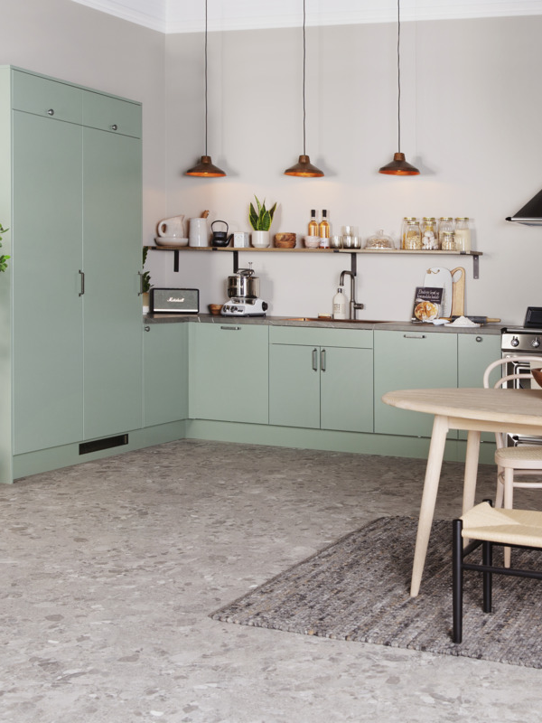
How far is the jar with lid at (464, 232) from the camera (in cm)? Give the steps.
Endpoints: (460, 217), (463, 252)
Real size: about 23.8 cm
Size in pixels = sqrt((463 - 460)^2 + (252 - 217)^2) = 35 px
Focal length: about 940 px
Depth = focal length * real size / size in pixels = 940 * 23.8 / 35 = 639.2 cm
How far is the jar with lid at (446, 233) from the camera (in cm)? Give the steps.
Endpoints: (446, 217), (447, 250)
Real size: about 22.7 cm
Size in pixels = sqrt((447 - 446)^2 + (250 - 217)^2) = 33 px
Depth = focal length * real size / size in pixels = 940 * 22.7 / 33 = 646.6 cm
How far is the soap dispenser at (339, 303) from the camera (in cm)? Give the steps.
Endpoints: (339, 286), (339, 319)
Real size: about 23.6 cm
Size in pixels = 319 - 286 = 33 px
Depth = focal length * real size / size in pixels = 940 * 23.6 / 33 = 672.2 cm
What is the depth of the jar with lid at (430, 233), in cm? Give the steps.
Endpoints: (430, 217), (430, 250)
Real size: about 22.6 cm
Size in pixels = 250 - 217 = 33 px
Depth = focal length * real size / size in pixels = 940 * 22.6 / 33 = 643.8 cm
